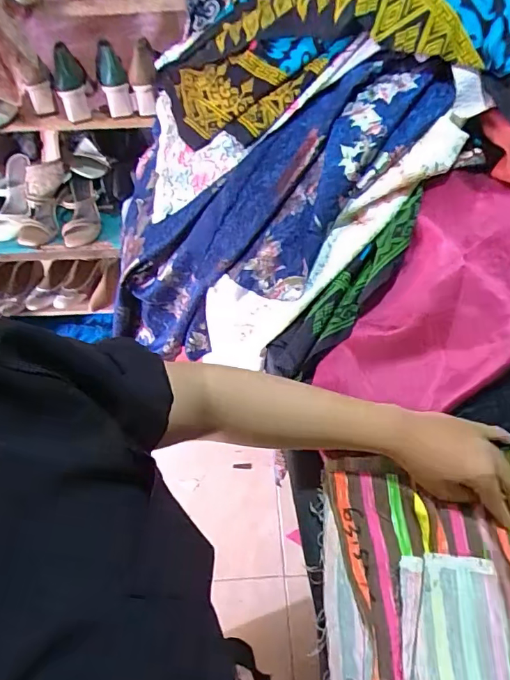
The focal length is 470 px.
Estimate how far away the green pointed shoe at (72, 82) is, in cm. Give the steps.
Edge pixels: (63, 43), (73, 123)
Real size across the line of sight ≈ 17.1 cm
Size in pixels = √((73 - 63)² + (123 - 43)²) = 81 px
Depth = focal length × real size / size in pixels = 470 × 17.1 / 81 = 99.2 cm
